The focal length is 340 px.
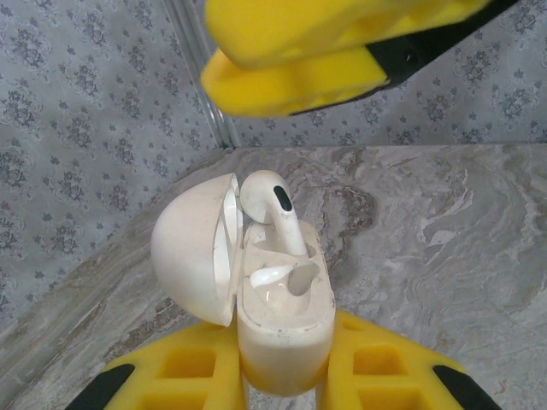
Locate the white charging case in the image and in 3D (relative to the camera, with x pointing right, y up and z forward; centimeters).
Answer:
(282, 334), at (0.1, -2.3, 5.9)

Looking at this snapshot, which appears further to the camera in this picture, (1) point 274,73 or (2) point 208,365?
(1) point 274,73

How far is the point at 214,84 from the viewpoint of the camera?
0.333 feet

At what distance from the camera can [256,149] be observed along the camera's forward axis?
71.5cm

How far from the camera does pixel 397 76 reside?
0.402 ft

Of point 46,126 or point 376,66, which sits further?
point 46,126

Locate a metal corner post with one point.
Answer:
(201, 68)

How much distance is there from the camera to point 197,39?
2.328ft

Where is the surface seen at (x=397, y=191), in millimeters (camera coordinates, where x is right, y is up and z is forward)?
(170, 20, 474)

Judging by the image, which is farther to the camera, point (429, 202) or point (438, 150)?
point (438, 150)

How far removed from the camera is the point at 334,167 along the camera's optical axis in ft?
1.88

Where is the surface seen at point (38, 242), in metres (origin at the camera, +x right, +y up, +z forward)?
(-0.357, -0.055, 0.495)

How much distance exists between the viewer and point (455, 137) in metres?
0.61

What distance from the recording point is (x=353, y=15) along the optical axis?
0.06 m

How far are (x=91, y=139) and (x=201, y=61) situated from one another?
30.6 cm

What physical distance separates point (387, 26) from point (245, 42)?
3.1 cm

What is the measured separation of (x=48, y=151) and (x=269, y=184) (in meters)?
0.55

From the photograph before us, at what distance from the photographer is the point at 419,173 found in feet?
1.63

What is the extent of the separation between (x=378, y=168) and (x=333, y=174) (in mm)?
71
